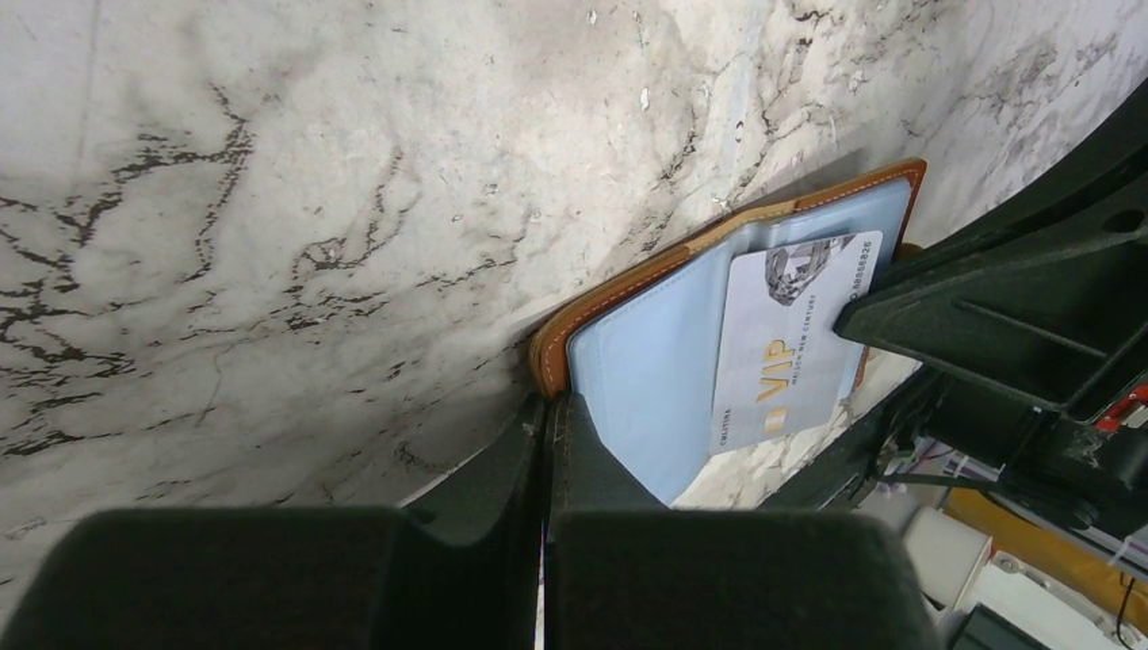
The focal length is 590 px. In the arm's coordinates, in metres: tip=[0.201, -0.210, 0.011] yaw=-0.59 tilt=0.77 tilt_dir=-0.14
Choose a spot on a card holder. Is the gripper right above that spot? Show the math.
Card holder: at (635, 332)
Going straight down, the gripper lands at: (541, 397)
Offset right in the picture ≈ 0.027 m
Offset up in the picture ≈ 0.012 m
Picture right, in the arm's axes = (cos(yaw), sin(yaw)) = (cos(-0.59), sin(-0.59)) = (0.831, -0.556)
Picture up, in the arm's axes = (-sin(yaw), cos(yaw)) = (0.556, 0.831)
Move = offset right × picture right + offset up × picture up = 0.027 × (0.831, -0.556) + 0.012 × (0.556, 0.831) = (0.029, -0.005) m
Target = tip + move = (0.201, -0.210) + (0.029, -0.005) = (0.230, -0.215) m
Length of the move = √(0.029² + (-0.005)²) = 0.029 m
Lined up (within 0.02 m)? 0.029 ≥ 0.02, so no
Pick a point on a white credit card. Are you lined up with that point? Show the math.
White credit card: at (787, 359)
Going straight down, the gripper lands at: (541, 397)
Offset right in the picture ≈ 0.095 m
Offset up in the picture ≈ -0.023 m (measured parallel to the ground, though from here the point appears above the landing spot)
Picture right, in the arm's axes = (cos(yaw), sin(yaw)) = (cos(-0.59), sin(-0.59)) = (0.831, -0.556)
Picture up, in the arm's axes = (-sin(yaw), cos(yaw)) = (0.556, 0.831)
Move = offset right × picture right + offset up × picture up = 0.095 × (0.831, -0.556) + (-0.023) × (0.556, 0.831) = (0.066, -0.072) m
Target = tip + move = (0.201, -0.210) + (0.066, -0.072) = (0.267, -0.282) m
Length of the move = √(0.066² + (-0.072)²) = 0.098 m
Lined up (within 0.02 m)? 0.098 ≥ 0.02, so no
